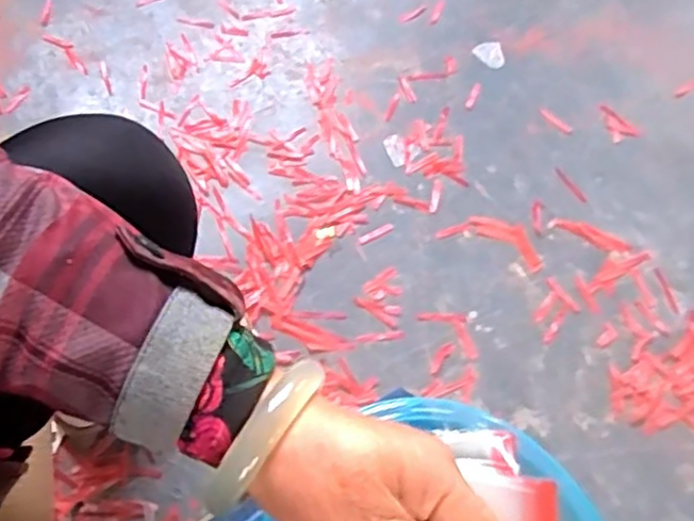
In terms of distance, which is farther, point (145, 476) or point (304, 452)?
point (145, 476)

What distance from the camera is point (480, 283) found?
0.929 m

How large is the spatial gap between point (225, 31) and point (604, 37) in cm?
58.0

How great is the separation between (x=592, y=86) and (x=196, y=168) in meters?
0.597

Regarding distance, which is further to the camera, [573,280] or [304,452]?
[573,280]

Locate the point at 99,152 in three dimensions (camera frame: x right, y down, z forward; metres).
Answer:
(-0.139, -0.060, 0.363)

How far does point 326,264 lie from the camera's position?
891mm

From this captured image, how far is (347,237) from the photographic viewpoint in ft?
2.999

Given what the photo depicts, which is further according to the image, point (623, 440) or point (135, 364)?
point (623, 440)

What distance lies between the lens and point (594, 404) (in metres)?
0.901

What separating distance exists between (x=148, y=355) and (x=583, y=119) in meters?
0.916

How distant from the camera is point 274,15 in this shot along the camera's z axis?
3.412ft

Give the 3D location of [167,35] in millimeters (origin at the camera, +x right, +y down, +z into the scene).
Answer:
(-268, -338, 976)

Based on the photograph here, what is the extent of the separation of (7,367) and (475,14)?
3.251 feet

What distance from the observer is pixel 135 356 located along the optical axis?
27.8 centimetres

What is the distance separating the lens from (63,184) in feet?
1.074

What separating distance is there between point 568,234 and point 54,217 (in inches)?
31.79

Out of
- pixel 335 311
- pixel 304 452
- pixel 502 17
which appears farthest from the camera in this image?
pixel 502 17

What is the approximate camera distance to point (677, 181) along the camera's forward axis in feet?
3.504

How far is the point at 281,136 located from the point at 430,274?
26.8 cm

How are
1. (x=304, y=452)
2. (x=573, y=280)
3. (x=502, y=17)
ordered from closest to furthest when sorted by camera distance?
(x=304, y=452) → (x=573, y=280) → (x=502, y=17)

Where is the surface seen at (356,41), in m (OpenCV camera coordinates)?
(0.010, -0.336, 1.048)

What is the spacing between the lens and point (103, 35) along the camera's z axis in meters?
0.965
